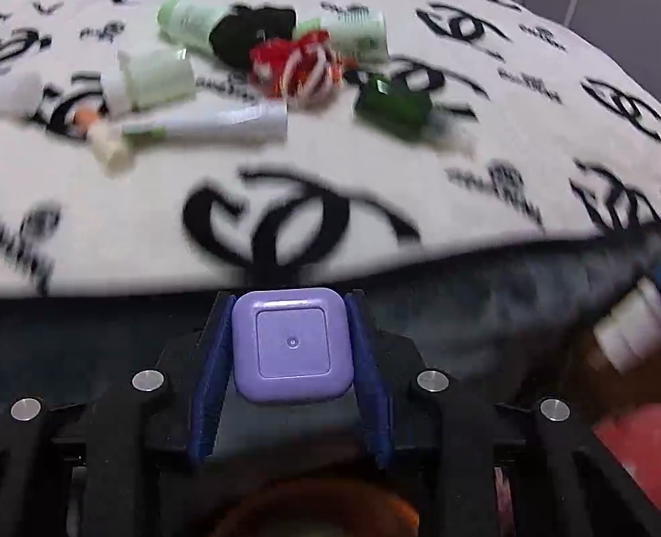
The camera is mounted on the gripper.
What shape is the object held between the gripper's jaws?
It is a square with rounded corners.
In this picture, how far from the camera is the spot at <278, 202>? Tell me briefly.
I'd estimate 0.22 meters.
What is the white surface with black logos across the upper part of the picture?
A patterned fabric cover
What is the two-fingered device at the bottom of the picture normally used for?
It is used for gripping and picking up objects.
